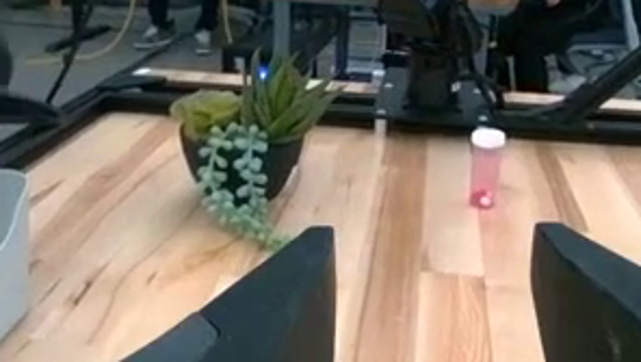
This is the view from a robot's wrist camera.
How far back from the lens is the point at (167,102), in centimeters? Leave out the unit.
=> 79.5
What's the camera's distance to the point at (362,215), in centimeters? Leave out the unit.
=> 56.9
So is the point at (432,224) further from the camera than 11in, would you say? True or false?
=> true
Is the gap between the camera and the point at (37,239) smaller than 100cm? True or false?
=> true
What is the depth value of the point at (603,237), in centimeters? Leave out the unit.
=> 53.4
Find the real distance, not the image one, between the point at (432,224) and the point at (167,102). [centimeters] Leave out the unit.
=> 37.4
